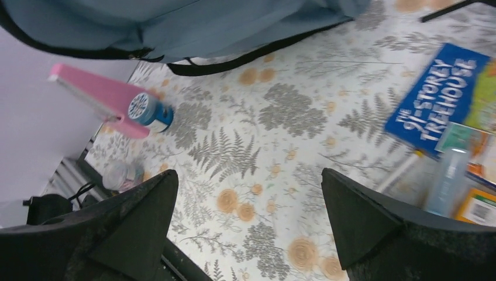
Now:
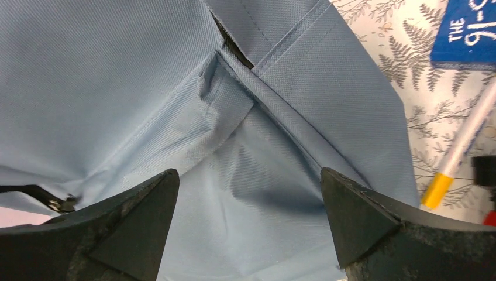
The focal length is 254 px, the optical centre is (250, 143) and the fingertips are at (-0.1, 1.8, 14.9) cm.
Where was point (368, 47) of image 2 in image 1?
[348, 100]
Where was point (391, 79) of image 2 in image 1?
[354, 129]
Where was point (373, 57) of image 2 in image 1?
[348, 108]
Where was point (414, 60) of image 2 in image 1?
[373, 123]
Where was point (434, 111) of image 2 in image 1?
[373, 161]
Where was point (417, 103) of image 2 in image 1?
[365, 152]
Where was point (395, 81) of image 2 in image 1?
[356, 131]
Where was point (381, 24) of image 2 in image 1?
[361, 88]
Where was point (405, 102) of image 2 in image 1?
[358, 149]
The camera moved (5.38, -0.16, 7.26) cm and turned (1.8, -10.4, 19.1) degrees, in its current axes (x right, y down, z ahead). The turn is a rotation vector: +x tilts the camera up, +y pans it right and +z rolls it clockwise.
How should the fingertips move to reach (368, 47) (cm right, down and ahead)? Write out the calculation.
In image 1: (348, 100)
Lens distortion: small
Without the rotation = (348, 100) rotated by (-1.8, 10.4, -19.1) degrees = (383, 65)
Parallax in y = 65 - 47 = 18 px
Pixels from centre = 65 - 143 = -78 px
Depth = (focal length * move down - pixels from centre * move ahead) / parallax = (254 * (-0.16) - (-78) * 7.26) / 18 = (-40.64 - (-566.28)) / 18 = 525.64 / 18 = 29.2 cm
Right of the camera ~ 13.8 cm
Down from the camera ~ -11.2 cm
Offset = (right, down, depth) - fingertips = (13.8, -11.2, 29.2) - (-0.1, 1.8, 14.9) = (13.9, -13.0, 14.3) cm
If I closed now, would that point be between the fingertips? no
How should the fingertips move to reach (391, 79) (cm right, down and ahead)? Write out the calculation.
In image 1: (354, 129)
Lens distortion: small
Without the rotation = (354, 129) rotated by (-1.8, 10.4, -19.1) degrees = (401, 92)
Parallax in y = 92 - 79 = 13 px
Pixels from centre = 92 - 143 = -51 px
Depth = (focal length * move down - pixels from centre * move ahead) / parallax = (254 * (-0.16) - (-51) * 7.26) / 13 = (-40.64 - (-370.26)) / 13 = 329.62 / 13 = 25.4 cm
Right of the camera ~ 14.3 cm
Down from the camera ~ -6.5 cm
Offset = (right, down, depth) - fingertips = (14.3, -6.5, 25.4) - (-0.1, 1.8, 14.9) = (14.4, -8.3, 10.5) cm
If I closed now, would that point be between the fingertips? no
